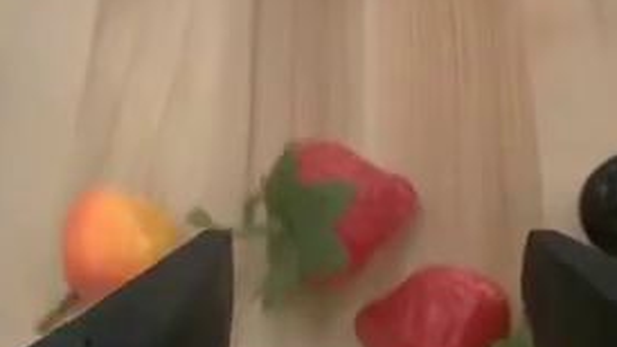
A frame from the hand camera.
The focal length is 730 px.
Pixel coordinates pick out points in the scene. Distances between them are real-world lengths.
The straight-line distance between the spot at 539,330 and the spot at 210,167 is 11.8 centimetres.
Checking the spot at 539,330 against the spot at 397,300, the one with less depth is the spot at 539,330.
With the spot at 280,242 set to zero depth, the spot at 273,68 sits at 4.5 centimetres.
The camera depth at the spot at 210,167 is 20.0 centimetres.
Along the camera's viewing axis, the spot at 532,89 is 18.6 centimetres out.
From the look of it, the spot at 118,125 is 21.3 centimetres from the camera.
